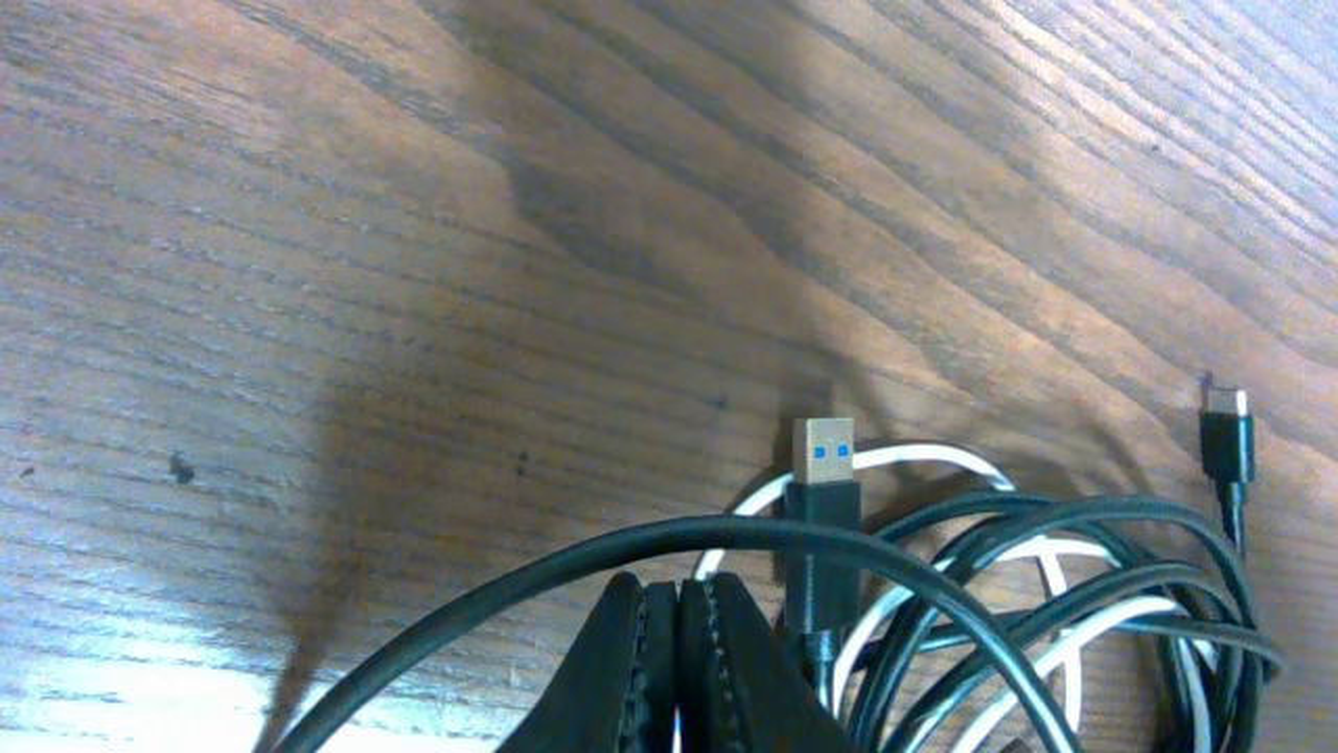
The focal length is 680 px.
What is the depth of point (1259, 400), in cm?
19.6
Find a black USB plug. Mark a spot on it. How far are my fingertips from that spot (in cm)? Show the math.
Where the fingertips would meet: pixel (667, 617), depth: about 9.5 cm
Black USB plug: pixel (1224, 419), depth: about 18.3 cm
Ahead = object depth - fingertip depth = 18.3 - 9.5 = 8.8 cm
Right of the fingertips: about 15.0 cm
Down from the fingertips: about -2.2 cm
Total distance = sqrt(ahead^2 + right^2 + down^2) = sqrt(8.8^2 + 15.0^2 + (-2.2)^2) = 17.5 cm
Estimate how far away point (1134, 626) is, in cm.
15.9
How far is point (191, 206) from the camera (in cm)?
9.7
